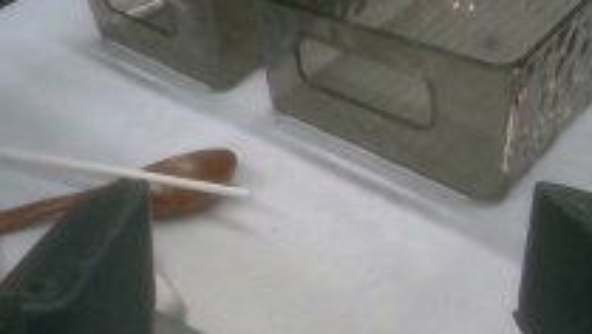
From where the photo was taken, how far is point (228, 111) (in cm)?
37.8

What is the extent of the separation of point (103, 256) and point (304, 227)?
227 mm

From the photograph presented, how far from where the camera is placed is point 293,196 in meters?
0.314

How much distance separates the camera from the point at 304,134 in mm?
351

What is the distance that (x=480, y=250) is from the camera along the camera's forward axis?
0.895ft

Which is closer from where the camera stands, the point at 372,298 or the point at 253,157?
the point at 372,298

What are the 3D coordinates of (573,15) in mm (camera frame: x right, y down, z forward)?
(119, -65, 266)

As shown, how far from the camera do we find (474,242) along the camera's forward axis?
0.908 ft

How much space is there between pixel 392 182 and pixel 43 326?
26.3 centimetres

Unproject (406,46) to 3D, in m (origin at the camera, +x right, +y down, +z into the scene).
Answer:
(0.047, -0.051, 0.266)

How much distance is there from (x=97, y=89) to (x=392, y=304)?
0.863 ft

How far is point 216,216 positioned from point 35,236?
3.78 inches

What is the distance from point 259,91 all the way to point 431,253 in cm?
16.7

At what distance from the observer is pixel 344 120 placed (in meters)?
0.329

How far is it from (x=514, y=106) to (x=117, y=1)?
288 millimetres

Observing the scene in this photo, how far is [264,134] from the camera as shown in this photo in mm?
357

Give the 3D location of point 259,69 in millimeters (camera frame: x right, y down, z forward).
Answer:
(-25, -64, 409)

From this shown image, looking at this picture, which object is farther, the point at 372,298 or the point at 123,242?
the point at 372,298

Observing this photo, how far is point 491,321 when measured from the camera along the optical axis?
0.804 ft

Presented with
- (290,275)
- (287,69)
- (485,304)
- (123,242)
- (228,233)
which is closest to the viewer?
(123,242)

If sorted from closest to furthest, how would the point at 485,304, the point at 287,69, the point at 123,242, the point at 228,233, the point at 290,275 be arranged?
1. the point at 123,242
2. the point at 485,304
3. the point at 290,275
4. the point at 228,233
5. the point at 287,69

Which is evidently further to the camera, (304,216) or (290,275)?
(304,216)

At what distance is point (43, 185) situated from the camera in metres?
0.347
